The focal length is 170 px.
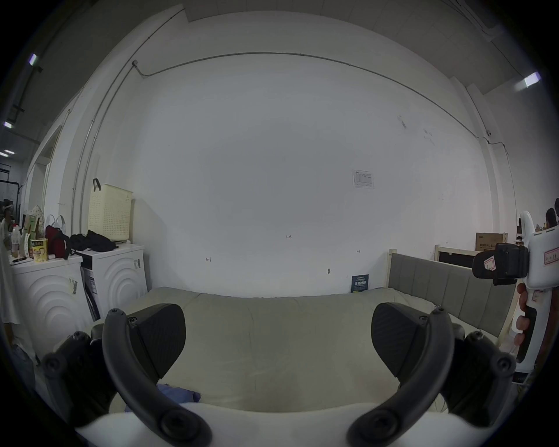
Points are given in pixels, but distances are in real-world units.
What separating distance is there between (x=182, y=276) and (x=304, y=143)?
1547 millimetres

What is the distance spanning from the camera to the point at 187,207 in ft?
4.054

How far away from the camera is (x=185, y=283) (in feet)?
3.975

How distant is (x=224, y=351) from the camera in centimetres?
54.2

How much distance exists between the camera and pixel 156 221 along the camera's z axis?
47.85 inches

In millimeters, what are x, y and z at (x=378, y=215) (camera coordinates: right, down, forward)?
(895, -79, 1324)

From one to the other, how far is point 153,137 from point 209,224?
1.148 meters

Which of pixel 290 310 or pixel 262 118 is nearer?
pixel 290 310

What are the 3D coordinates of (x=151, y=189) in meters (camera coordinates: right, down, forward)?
(-1.191, -0.319, 1.217)

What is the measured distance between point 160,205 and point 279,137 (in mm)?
1207

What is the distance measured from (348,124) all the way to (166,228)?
6.375 ft

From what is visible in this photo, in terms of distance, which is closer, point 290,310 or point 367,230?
point 290,310

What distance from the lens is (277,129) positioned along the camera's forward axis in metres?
1.288

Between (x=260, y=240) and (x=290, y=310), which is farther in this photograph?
(x=260, y=240)

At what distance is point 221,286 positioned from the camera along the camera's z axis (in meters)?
1.227

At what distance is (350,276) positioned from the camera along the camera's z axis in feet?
4.262

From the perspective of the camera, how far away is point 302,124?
1303mm

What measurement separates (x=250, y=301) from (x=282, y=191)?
865 mm

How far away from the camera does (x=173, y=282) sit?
1205mm

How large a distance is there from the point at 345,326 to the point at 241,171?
1288 mm

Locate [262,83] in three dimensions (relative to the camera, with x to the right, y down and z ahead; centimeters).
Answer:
(-18.0, -144.6, 129.1)
